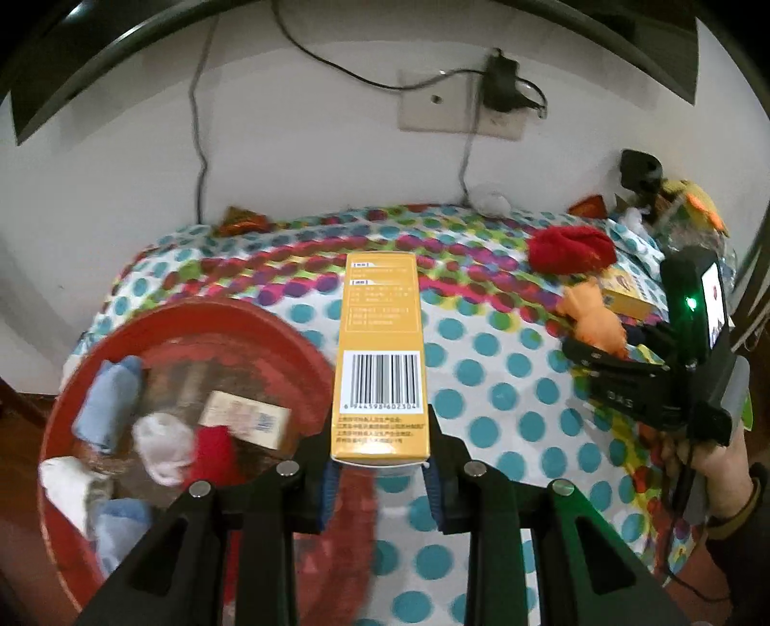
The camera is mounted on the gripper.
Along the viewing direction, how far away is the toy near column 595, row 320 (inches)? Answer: The depth is 8.2 inches.
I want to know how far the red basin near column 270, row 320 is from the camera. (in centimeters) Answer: The red basin near column 270, row 320 sits about 21.3 centimeters away.
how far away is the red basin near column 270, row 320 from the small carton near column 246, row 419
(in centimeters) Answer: Approximately 7.7 centimeters.
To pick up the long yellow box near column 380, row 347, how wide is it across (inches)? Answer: Approximately 1.1 inches.
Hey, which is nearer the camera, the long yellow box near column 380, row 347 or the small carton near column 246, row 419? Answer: Going with the long yellow box.
